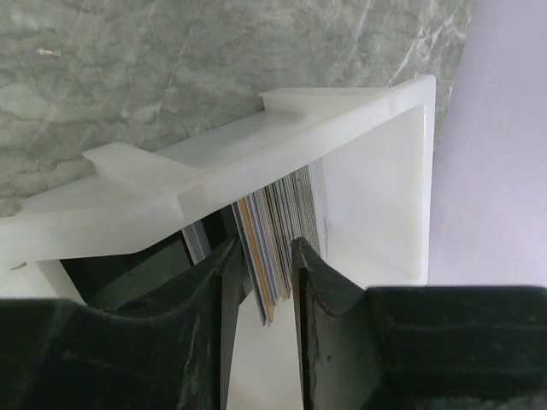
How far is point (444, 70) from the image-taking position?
0.32m

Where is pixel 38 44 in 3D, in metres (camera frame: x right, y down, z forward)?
(-0.084, -0.055, 0.115)

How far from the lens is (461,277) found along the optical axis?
0.39 m

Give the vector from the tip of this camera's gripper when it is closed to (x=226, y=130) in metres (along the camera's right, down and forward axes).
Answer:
(-0.023, -0.051, 0.011)

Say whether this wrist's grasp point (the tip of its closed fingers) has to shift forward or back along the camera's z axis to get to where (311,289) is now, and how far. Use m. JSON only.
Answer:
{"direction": "back", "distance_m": 0.064}

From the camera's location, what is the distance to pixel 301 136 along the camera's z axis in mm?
103

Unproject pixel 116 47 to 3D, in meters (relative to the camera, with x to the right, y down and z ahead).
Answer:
(-0.064, -0.061, 0.131)

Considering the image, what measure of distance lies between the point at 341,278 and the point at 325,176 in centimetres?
12.1

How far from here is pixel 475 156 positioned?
0.38 m

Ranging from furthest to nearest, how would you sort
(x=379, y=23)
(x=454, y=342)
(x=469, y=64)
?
(x=469, y=64)
(x=379, y=23)
(x=454, y=342)

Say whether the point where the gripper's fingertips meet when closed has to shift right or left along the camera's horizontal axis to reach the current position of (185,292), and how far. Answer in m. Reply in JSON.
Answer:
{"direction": "left", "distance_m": 0.021}

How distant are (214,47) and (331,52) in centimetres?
8.4

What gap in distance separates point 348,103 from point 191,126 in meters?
0.07

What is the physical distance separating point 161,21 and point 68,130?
0.06m

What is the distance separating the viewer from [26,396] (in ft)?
0.10

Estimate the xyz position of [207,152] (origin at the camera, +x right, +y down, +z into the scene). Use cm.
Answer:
(-2.8, -2.0, 13.1)

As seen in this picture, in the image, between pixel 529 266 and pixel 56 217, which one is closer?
pixel 56 217

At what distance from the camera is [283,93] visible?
6.71 inches

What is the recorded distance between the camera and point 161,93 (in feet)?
0.48

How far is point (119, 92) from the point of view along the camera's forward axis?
0.14 m

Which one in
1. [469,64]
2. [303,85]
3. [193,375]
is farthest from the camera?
[469,64]

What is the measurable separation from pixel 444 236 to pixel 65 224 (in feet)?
1.33

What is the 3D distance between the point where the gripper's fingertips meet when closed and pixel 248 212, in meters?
0.02

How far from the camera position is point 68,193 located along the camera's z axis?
0.12m

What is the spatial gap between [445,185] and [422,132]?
10.96 inches

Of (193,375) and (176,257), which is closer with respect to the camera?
(193,375)

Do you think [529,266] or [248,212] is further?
[529,266]
